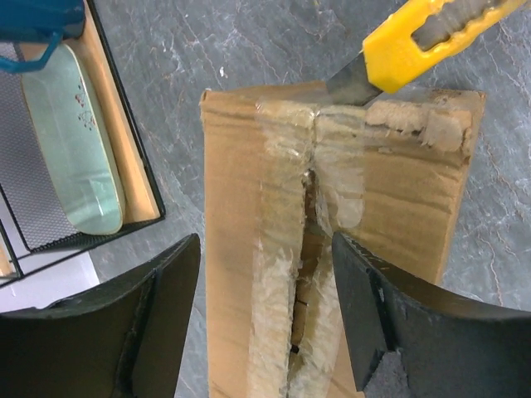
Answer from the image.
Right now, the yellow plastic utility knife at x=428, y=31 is 10 centimetres from the gripper tips.
